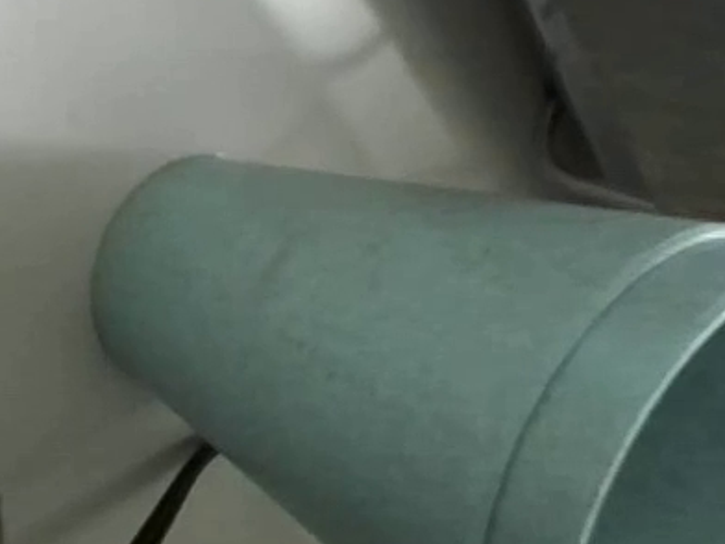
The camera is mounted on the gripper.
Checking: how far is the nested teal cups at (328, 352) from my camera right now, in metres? Roughly 0.241 metres.
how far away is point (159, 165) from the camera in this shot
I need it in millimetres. Roughly 311 millimetres.
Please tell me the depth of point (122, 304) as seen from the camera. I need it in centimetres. Roughly 29.6 centimetres.
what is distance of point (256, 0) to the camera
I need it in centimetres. Roughly 31.8 centimetres.
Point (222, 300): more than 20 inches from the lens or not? No.
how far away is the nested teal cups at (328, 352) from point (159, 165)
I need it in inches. Roughly 3.5 inches.
